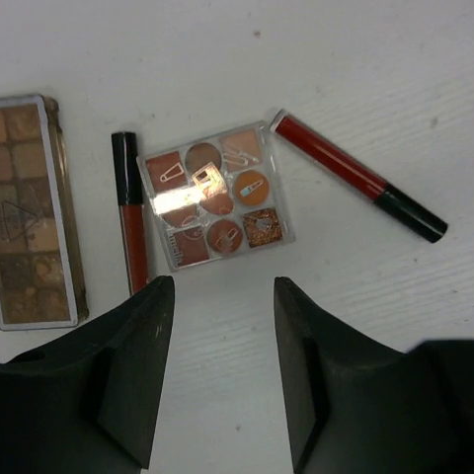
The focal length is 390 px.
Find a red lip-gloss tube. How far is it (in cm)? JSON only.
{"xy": [337, 160], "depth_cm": 19.4}
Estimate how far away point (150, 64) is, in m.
0.203
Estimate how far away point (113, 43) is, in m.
0.202
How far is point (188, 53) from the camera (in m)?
0.200
